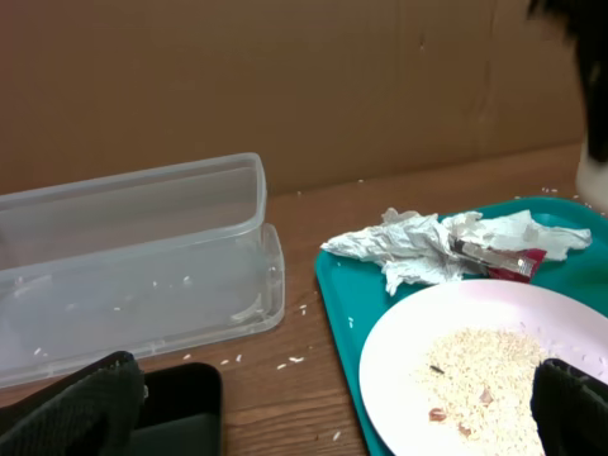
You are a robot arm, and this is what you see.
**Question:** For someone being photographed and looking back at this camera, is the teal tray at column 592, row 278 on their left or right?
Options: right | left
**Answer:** left

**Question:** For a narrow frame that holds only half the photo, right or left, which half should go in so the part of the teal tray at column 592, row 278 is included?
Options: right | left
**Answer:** right

